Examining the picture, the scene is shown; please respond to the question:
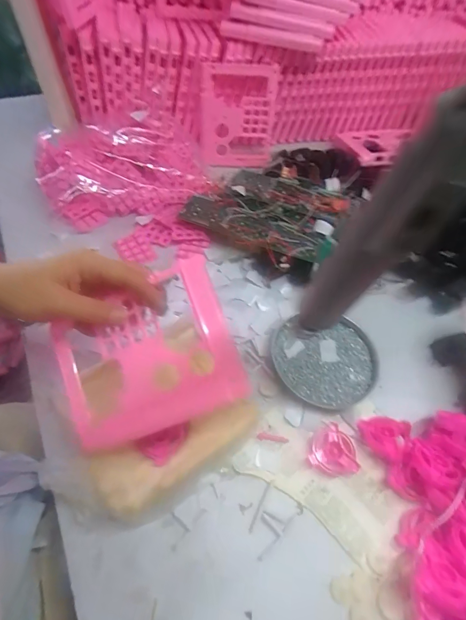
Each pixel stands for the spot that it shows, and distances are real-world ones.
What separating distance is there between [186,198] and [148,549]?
0.468m

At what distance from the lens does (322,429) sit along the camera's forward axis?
39.7cm

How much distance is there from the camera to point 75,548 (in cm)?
31.7

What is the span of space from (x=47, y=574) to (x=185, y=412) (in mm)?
225

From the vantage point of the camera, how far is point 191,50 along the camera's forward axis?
535 millimetres

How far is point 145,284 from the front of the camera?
11.57 inches

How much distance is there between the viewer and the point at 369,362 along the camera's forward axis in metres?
0.446

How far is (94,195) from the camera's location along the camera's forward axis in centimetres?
53.0

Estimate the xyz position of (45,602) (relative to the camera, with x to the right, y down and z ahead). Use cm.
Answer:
(-17.9, 27.9, 32.8)

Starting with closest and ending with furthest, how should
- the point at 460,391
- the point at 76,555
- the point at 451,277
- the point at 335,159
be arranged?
the point at 76,555 < the point at 460,391 < the point at 451,277 < the point at 335,159

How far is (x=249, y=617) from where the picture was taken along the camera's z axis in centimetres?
30.7

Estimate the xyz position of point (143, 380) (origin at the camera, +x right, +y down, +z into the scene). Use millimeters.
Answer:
(-78, 61, 298)

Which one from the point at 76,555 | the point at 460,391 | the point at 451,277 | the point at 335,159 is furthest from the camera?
the point at 335,159

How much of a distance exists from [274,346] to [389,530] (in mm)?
231

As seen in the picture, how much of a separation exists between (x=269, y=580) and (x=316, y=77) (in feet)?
2.341

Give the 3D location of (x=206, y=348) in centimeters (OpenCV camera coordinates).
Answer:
(-2.2, 3.2, 28.3)

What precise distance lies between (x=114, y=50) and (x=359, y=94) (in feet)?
1.373

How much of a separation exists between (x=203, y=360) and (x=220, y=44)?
522 mm

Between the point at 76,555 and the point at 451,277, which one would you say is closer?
the point at 76,555

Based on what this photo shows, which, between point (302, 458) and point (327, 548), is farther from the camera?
point (302, 458)

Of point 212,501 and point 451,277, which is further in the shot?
point 451,277

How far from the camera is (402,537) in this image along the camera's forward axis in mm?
347

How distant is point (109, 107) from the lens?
1.873 ft
